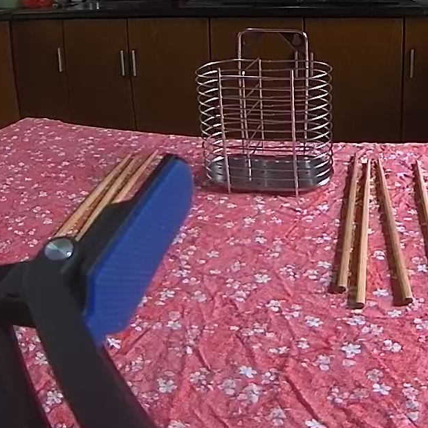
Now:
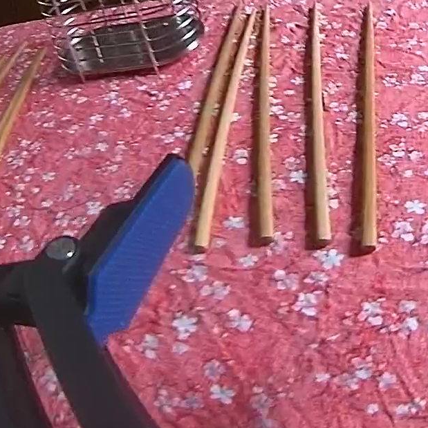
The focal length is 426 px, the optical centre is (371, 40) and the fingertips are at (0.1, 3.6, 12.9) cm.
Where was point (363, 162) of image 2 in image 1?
out of view
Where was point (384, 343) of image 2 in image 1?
out of view
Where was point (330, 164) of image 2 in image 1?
out of view
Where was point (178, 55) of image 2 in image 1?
[313, 186]
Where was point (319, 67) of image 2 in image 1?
out of view
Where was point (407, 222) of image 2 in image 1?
out of view
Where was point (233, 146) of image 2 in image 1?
[372, 248]
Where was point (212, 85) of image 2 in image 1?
[348, 209]
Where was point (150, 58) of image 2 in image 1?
[294, 184]
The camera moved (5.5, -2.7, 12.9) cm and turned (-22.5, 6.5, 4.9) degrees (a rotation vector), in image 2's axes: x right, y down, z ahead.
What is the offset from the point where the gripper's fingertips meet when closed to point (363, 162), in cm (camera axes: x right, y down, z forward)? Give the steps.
Same point in image 1: out of view, so can't triangulate
Depth by eye ≈ 23.3 cm
Right of the camera ≈ -0.4 cm
Down from the camera ≈ 6.9 cm
From the fingertips = (right, down, depth) - fingertips = (-0.4, 6.9, 23.3) - (0.1, 3.6, 12.9) = (-0.5, 3.3, 10.4) cm
Between the fingers? no
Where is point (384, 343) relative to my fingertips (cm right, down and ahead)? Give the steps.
Same point in image 1: out of view, so can't triangulate
Depth by eye ≈ 14.4 cm
Right of the camera ≈ 0.6 cm
Down from the camera ≈ 12.6 cm
From the fingertips = (right, down, depth) - fingertips = (0.6, 12.6, 14.4) - (0.1, 3.6, 12.9) = (0.5, 9.0, 1.5) cm
Between the fingers? no
